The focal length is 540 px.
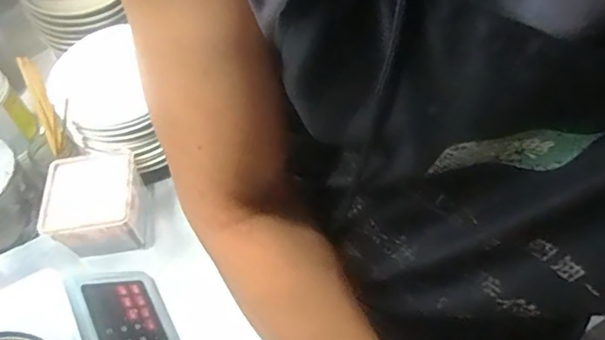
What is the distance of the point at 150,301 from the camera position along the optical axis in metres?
0.693

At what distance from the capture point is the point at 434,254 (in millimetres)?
373

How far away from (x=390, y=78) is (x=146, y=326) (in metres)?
0.518

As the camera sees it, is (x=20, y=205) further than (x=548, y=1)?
Yes

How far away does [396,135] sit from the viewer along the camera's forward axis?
11.15 inches

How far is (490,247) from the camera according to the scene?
340 millimetres

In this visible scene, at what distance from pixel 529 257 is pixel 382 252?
102 millimetres

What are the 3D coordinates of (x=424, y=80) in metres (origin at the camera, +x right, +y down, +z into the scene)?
(0.058, -0.042, 0.253)

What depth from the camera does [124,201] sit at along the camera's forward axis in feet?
2.315

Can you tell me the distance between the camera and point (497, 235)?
33.2cm

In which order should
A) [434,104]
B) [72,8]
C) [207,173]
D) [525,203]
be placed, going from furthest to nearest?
[72,8] → [207,173] → [525,203] → [434,104]

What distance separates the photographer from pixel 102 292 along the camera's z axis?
66.2 centimetres

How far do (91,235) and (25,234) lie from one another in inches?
6.04

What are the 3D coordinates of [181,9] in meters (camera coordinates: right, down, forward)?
(-0.058, -0.077, 0.256)

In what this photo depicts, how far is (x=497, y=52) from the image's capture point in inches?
9.00

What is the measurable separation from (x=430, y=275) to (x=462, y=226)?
0.061m

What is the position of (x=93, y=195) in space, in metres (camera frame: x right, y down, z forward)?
(-0.272, 0.032, 0.714)

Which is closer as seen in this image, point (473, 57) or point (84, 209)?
point (473, 57)

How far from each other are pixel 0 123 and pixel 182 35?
71.7cm

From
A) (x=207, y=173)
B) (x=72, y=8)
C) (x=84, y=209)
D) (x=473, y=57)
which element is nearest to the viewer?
(x=473, y=57)

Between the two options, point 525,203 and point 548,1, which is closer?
point 548,1

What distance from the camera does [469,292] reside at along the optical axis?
38.8 centimetres

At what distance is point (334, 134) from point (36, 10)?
69.3 cm
